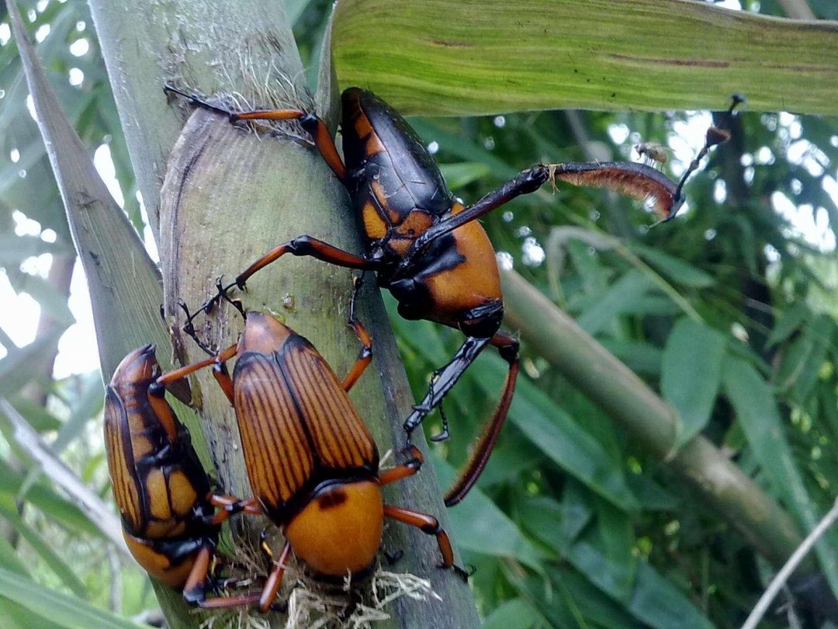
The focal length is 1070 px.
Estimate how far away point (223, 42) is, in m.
0.10
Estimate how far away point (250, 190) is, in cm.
10.0
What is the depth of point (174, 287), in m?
0.10
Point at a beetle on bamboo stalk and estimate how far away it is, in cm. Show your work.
Pixel: (433, 233)
Opposite edges: (169, 91), (668, 217)
Apparent size = √((668 - 169)² + (217 - 91)²) = 515 px
True size ≈ 6.4 cm
Distance from the camera = focal length × true size / apparent size = 1070 × 6.4 / 515 = 13.3 cm
